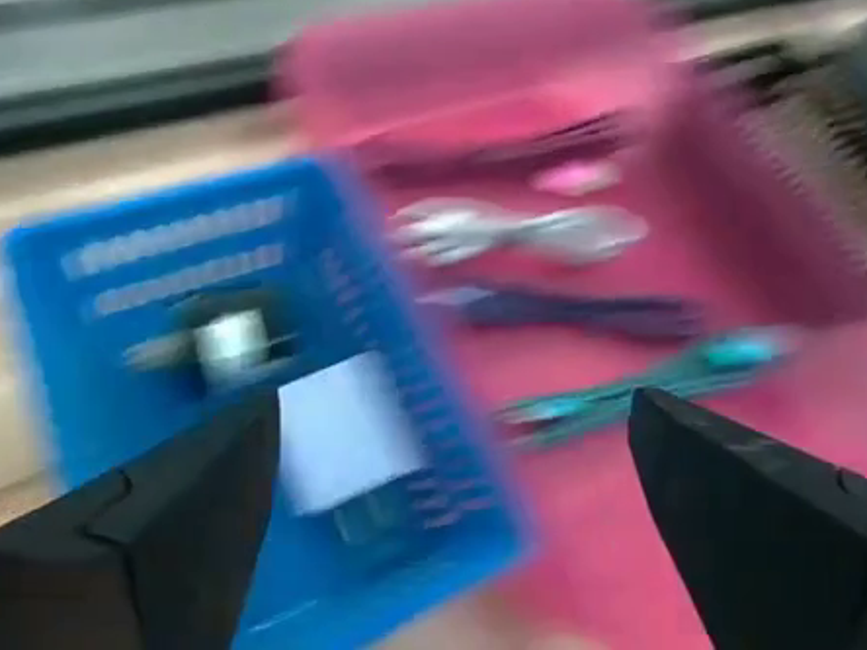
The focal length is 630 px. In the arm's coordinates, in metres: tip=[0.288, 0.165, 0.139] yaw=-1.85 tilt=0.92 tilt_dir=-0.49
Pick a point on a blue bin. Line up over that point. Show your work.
Blue bin: pixel (106, 268)
Spot straight below the gripper: (321, 561)
Error right in the image ≈ -0.094 m
Error up in the image ≈ 0.096 m
Image right, in the arm's axes = (cos(yaw), sin(yaw)) = (cos(-1.85), sin(-1.85)) = (-0.276, -0.961)
Image up, in the arm's axes = (-sin(yaw), cos(yaw)) = (0.961, -0.276)
Move = error right · image right + error up · image up = -0.094 · (-0.276, -0.961) + 0.096 · (0.961, -0.276) = (0.118, 0.064) m
New position = tip + move = (0.288, 0.165) + (0.118, 0.064) = (0.406, 0.229) m
Distance to move = √(0.118² + 0.064²) = 0.134 m
Lined up before the move (within 0.02 m)? 0.134 ≥ 0.02, so no
